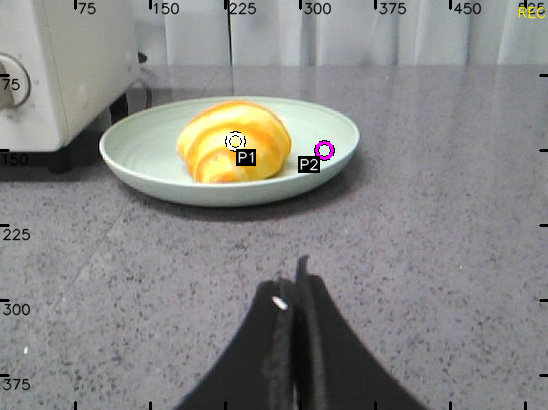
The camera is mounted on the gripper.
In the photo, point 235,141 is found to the left of the gripper.
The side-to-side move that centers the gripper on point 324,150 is 2.9 cm right.
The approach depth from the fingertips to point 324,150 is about 31.2 cm.
